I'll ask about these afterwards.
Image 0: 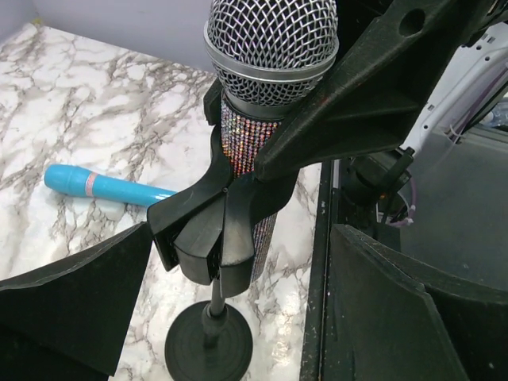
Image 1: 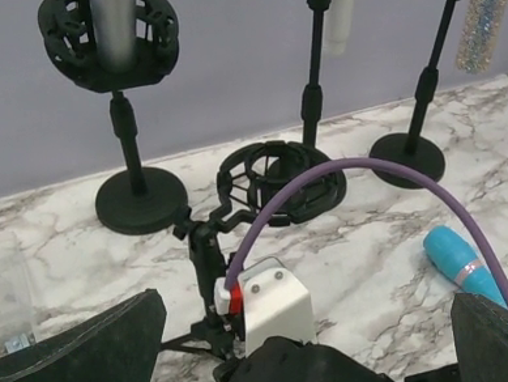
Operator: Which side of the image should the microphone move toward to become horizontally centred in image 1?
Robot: right
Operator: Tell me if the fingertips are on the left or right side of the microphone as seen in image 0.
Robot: right
